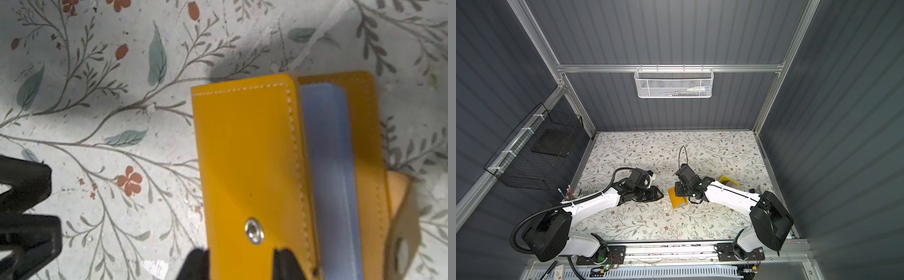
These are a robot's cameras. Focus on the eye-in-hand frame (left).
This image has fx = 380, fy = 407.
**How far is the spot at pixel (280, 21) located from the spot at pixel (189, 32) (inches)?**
1.9 inches

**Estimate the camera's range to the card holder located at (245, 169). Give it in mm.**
154 millimeters

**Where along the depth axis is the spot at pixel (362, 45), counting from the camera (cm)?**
15.8 centimeters

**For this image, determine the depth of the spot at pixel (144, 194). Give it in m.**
0.216 meters

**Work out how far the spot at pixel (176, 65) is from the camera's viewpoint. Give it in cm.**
19.7 centimeters

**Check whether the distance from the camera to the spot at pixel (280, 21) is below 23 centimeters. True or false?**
true

